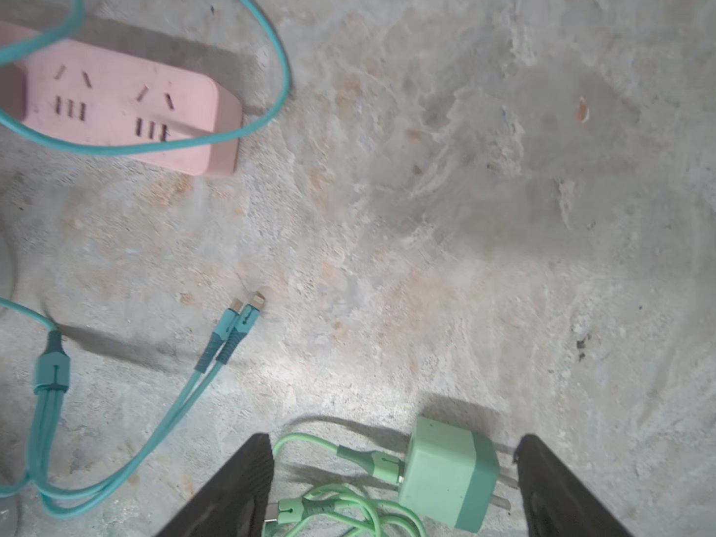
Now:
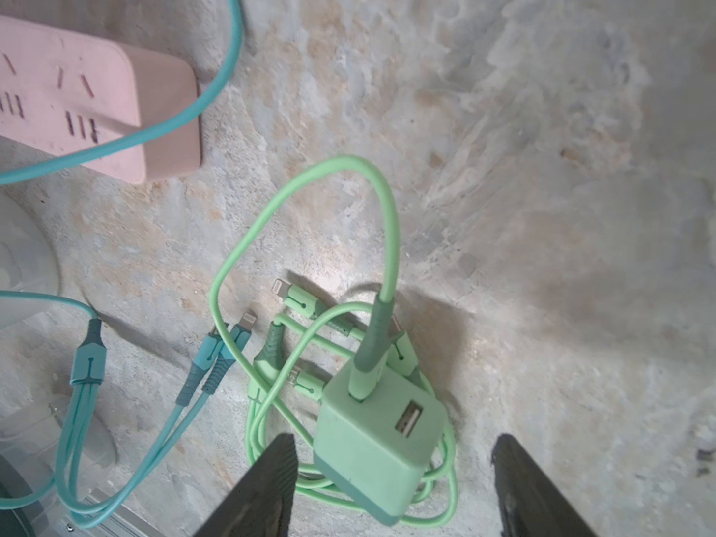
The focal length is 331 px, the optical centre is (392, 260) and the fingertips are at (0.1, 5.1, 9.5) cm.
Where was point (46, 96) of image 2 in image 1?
[121, 105]
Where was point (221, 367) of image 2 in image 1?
[235, 339]
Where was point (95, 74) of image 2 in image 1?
[181, 94]
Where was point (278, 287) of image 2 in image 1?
[289, 270]
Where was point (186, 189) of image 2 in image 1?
[212, 192]
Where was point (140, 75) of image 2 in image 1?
[220, 99]
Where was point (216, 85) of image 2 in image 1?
[268, 115]
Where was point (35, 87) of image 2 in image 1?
[109, 98]
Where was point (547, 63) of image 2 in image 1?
[477, 120]
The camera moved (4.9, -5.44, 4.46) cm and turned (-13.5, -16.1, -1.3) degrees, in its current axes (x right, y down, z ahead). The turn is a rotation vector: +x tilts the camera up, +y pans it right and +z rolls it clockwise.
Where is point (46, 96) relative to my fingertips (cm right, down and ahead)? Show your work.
In image 1: (121, 105)
Lens distortion: small
Corrected for the turn = (121, 105) rotated by (13.5, 16.1, 1.3) degrees = (229, 30)
Shift in x = 229 - 46 = 183 px
Pixels from centre = 229 - 392 = -163 px
Depth = (focal length × move right - pixels from centre × move ahead) / shift = (331 × 4.9 - (-163) × 4.46) / 183 = (1621.9 - (-726.98)) / 183 = 2348.88 / 183 = 12.8 cm
Right of the camera ≈ -13.4 cm
Down from the camera ≈ -6.0 cm
From the fingertips = (right, down, depth) - fingertips = (-13.4, -6.0, 12.8) - (0.1, 5.1, 9.5) = (-13.5, -11.1, 3.3) cm
Is that point where the fingertips would close? no
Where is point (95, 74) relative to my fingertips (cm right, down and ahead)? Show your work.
In image 1: (181, 94)
Lens distortion: small
Corrected for the turn = (181, 94) rotated by (13.5, 16.1, 1.3) degrees = (278, 9)
Shift in x = 278 - 95 = 183 px
Pixels from centre = 278 - 392 = -114 px
Depth = (focal length × move right - pixels from centre × move ahead) / shift = (331 × 4.9 - (-114) × 4.46) / 183 = (1621.9 - (-508.44)) / 183 = 2130.34 / 183 = 11.6 cm
Right of the camera ≈ -10.4 cm
Down from the camera ≈ -6.1 cm
From the fingertips = (right, down, depth) - fingertips = (-10.4, -6.1, 11.6) - (0.1, 5.1, 9.5) = (-10.5, -11.2, 2.1) cm
Is that point where the fingertips would close? no
